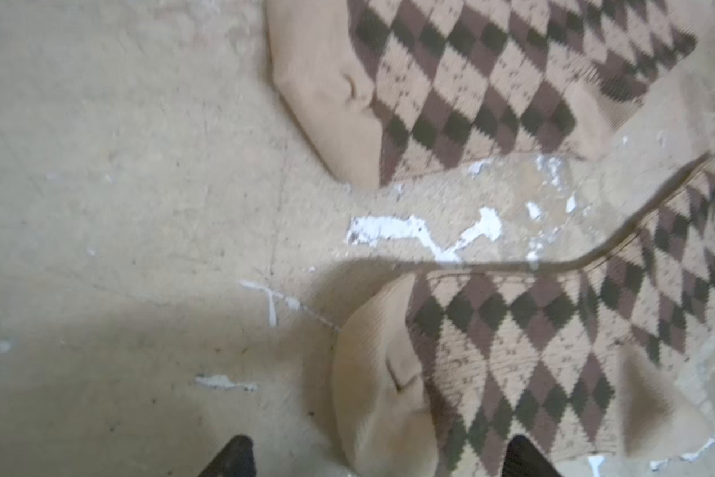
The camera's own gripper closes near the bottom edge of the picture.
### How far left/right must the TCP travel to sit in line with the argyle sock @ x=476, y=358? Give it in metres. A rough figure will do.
0.03m to the right

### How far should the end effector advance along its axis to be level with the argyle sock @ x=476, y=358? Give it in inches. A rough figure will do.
2in

